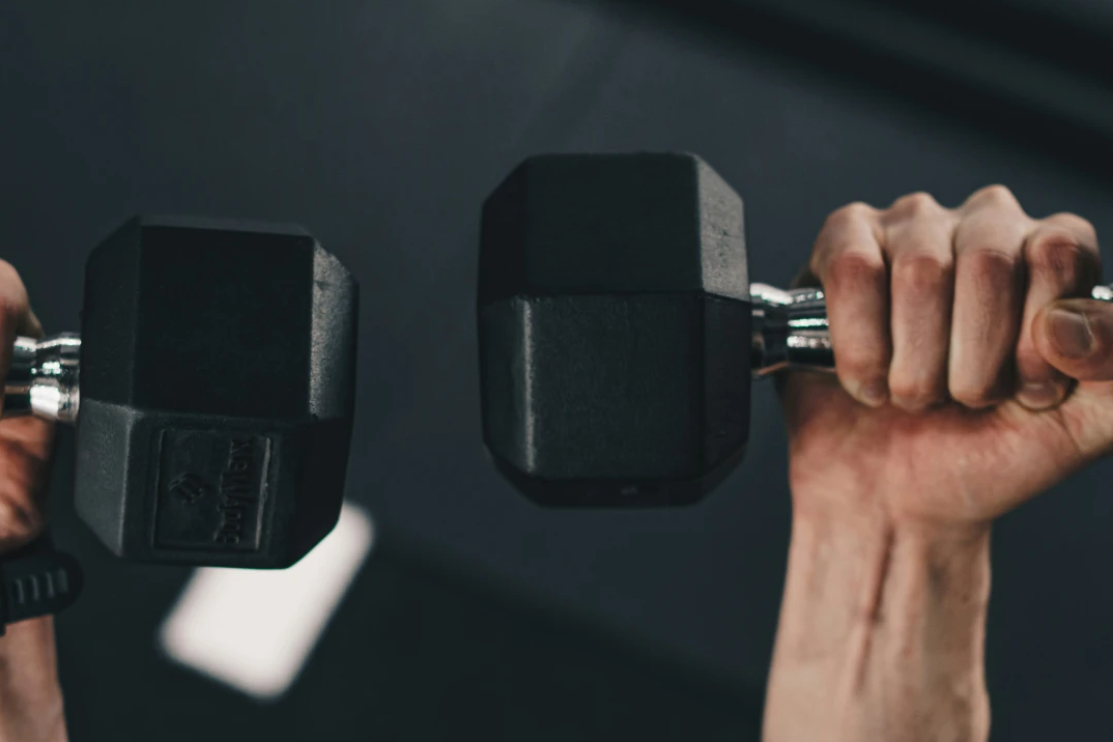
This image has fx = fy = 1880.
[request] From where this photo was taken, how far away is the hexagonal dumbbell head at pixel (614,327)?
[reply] 43.7 cm.
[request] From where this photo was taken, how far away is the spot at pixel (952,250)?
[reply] 43.7 cm.
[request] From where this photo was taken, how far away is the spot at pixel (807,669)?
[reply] 50.9 cm.
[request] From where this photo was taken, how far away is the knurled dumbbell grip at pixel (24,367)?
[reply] 44.4 cm.
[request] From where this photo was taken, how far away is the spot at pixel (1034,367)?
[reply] 44.2 cm.
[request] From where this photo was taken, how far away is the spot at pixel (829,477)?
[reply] 50.0 cm.
